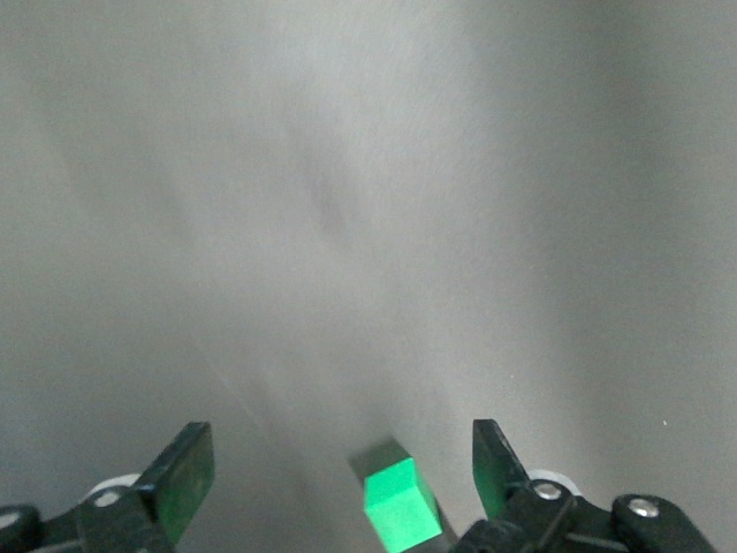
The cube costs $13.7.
depth from camera for the green cube near (401, 502)
Use millimeters. A rough figure will do. Number only.
Answer:
269
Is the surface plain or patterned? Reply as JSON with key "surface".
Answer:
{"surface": "plain"}
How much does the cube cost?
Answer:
The cube costs $13.7.
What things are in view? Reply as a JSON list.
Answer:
["green cube", "black gripper fingers", "grey surface"]
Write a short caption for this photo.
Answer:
A green cube sits on a grey surface between two black gripper fingers.
distance from the spot at pixel (235, 108) to the green cube near (401, 502) (millimeters)? A rough figure will do. Number only.
Answer:
257
